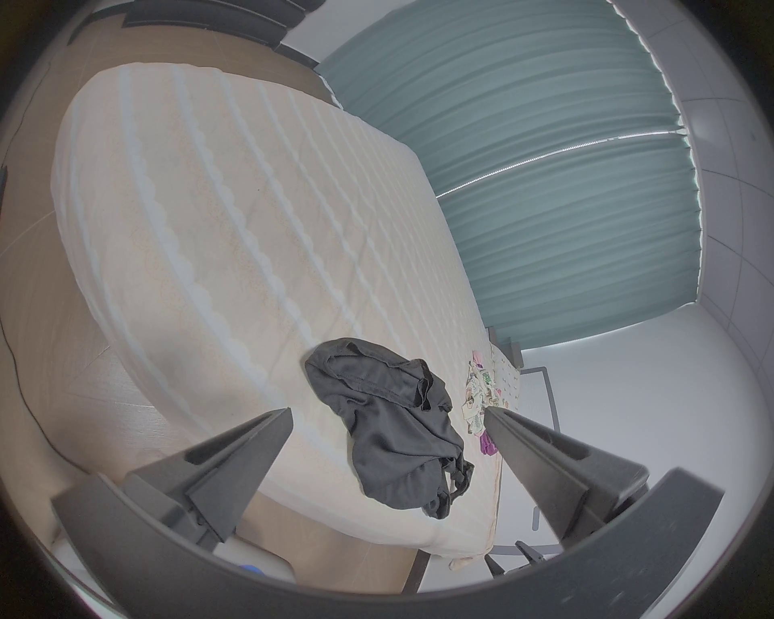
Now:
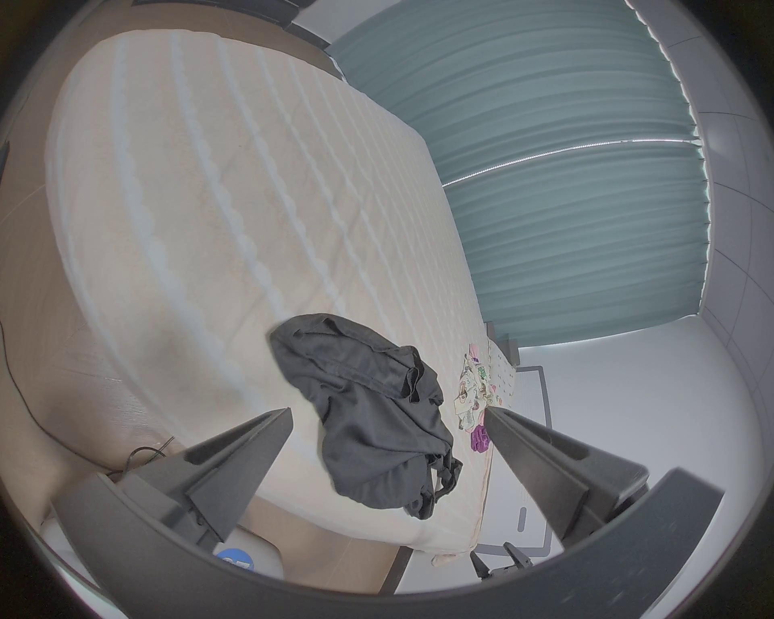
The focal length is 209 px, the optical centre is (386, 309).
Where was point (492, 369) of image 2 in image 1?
[496, 374]
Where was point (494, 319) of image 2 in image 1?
[495, 324]
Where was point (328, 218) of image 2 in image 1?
[341, 250]
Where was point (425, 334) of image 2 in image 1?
[431, 346]
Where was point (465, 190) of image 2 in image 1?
[458, 201]
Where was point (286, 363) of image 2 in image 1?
[319, 384]
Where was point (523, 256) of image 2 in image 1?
[520, 260]
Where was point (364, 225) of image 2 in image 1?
[371, 252]
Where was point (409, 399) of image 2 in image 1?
[421, 408]
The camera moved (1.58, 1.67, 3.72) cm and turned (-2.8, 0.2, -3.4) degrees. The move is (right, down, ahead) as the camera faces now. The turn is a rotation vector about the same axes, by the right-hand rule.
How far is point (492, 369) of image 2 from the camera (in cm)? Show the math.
Same point in image 1: (496, 374)
Lens distortion: too large to triangulate
Depth ≈ 137.4 cm
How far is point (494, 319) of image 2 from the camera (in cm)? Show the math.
Same point in image 1: (495, 324)
Lens distortion: too large to triangulate
Depth ≈ 192.1 cm
